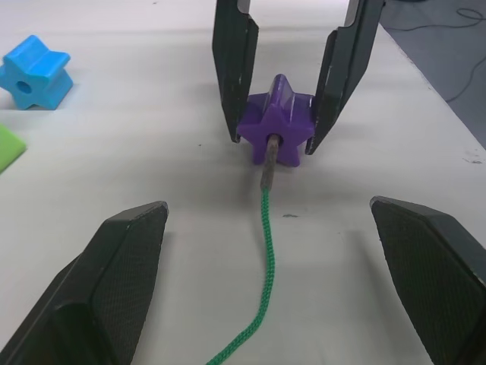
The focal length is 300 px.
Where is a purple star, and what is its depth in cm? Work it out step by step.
Pixel: (277, 121)
Edges: (245, 110), (312, 135)
Size in pixels = sqrt((312 - 245)^2 + (135 - 110)^2) = 72 px
Actual size ≈ 3.0 cm
Distance from the camera = focal length * actual size / size in pixels = 300 * 3.0 / 72 = 12.5 cm
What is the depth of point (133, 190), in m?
0.129
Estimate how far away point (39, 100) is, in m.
0.167
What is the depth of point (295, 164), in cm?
13.5
